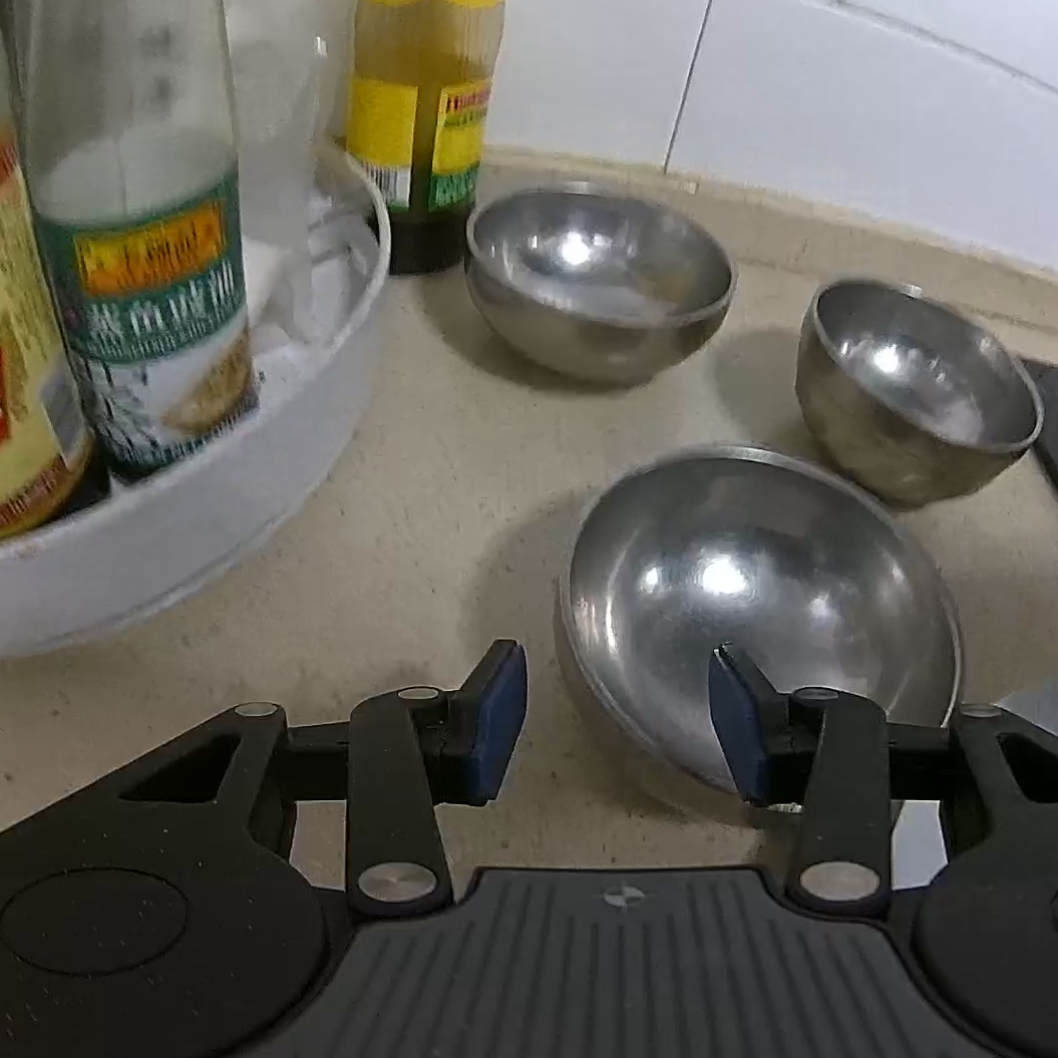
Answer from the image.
* **the steel bowl @ column 605, row 287 depth estimate:** 33 centimeters.
* **true width of the steel bowl @ column 605, row 287:** 10 centimeters.
